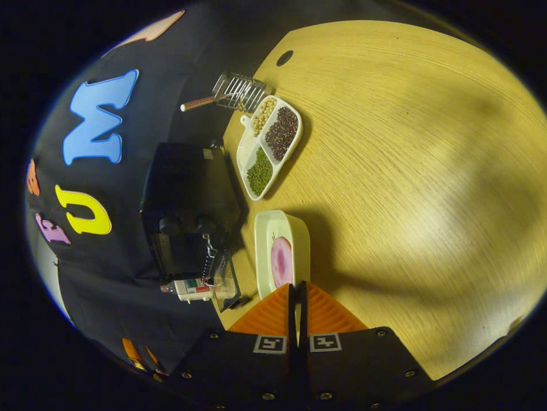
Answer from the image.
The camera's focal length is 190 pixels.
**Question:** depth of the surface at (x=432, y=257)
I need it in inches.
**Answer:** 3 in.

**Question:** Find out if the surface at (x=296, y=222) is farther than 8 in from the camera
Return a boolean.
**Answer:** False

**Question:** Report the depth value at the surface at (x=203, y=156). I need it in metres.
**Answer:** 0.37 m.

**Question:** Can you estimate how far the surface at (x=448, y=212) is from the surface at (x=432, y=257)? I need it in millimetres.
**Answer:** 36 mm.

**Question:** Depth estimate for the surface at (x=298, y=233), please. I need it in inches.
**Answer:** 6 in.

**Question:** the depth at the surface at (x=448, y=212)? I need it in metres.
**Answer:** 0.07 m.

